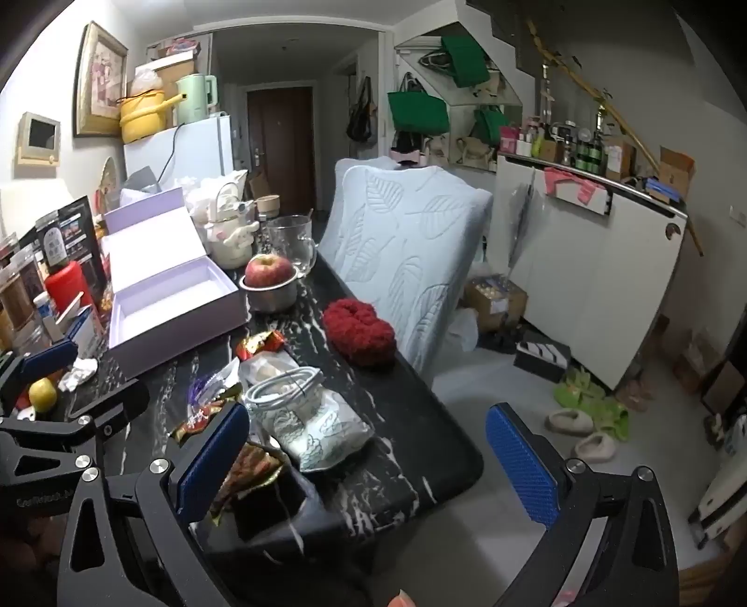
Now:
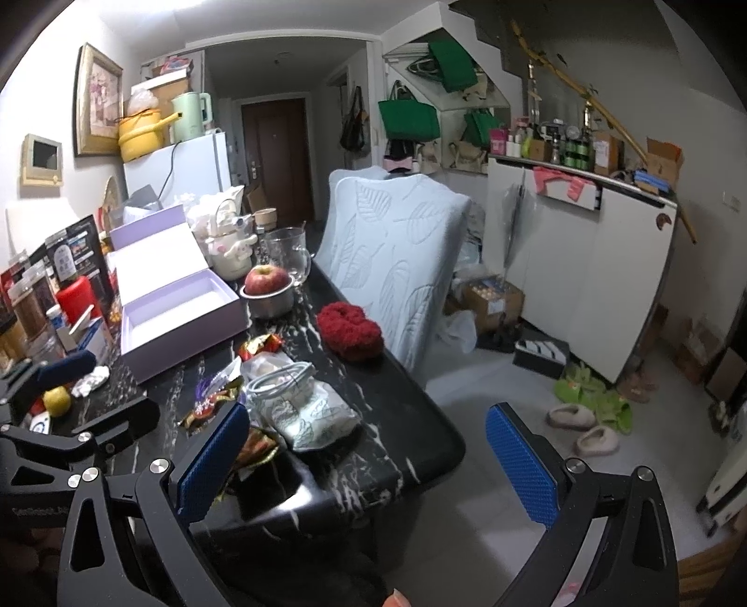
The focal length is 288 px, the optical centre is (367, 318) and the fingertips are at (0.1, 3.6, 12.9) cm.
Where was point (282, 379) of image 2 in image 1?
[286, 388]
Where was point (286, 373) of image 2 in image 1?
[291, 379]
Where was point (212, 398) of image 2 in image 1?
[205, 409]
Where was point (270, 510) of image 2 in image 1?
[272, 532]
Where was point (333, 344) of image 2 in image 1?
[341, 346]
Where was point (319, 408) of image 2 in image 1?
[328, 423]
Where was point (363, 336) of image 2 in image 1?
[375, 338]
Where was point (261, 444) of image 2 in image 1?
[263, 464]
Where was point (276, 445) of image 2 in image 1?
[280, 464]
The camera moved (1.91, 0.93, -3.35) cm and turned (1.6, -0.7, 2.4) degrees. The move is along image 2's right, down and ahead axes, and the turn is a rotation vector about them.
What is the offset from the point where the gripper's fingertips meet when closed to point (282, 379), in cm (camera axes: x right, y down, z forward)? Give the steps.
In image 1: (286, 388)
Lens distortion: small
Without the rotation = (286, 388) rotated by (-1.6, 0.7, -2.4) degrees = (292, 400)
Disparity in y = 400 − 379 = 21 px
Pixels from centre = 400 − 318 = 82 px
Depth = (focal length × move down − pixels from centre × move ahead) / disparity = (288 × 0.93 − 82 × (-3.35)) / 21 = (267.84 − (-274.7)) / 21 = 542.54 / 21 = 25.8 cm
Right of the camera ≈ -8.0 cm
Down from the camera ≈ 5.8 cm
Offset = (right, down, depth) − fingertips = (-8.0, 5.8, 25.8) − (0.1, 3.6, 12.9) = (-8.1, 2.2, 12.9) cm
If I closed now, would that point be between the fingertips? no
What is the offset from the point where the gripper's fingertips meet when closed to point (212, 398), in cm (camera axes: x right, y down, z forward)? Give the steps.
In image 1: (205, 409)
Lens distortion: too large to triangulate
Estimated depth ≈ 21.7 cm
Right of the camera ≈ -13.5 cm
Down from the camera ≈ 6.9 cm
Offset = (right, down, depth) − fingertips = (-13.5, 6.9, 21.7) − (0.1, 3.6, 12.9) = (-13.6, 3.3, 8.8) cm
If I closed now, would that point be between the fingertips? no
